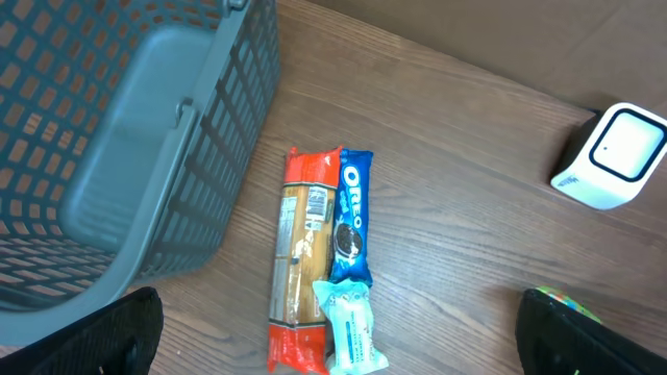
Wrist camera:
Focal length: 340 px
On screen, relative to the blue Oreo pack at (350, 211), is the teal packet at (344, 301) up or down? Down.
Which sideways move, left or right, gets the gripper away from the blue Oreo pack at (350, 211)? Left.
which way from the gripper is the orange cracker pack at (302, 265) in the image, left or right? Left.
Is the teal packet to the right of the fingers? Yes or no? Yes.
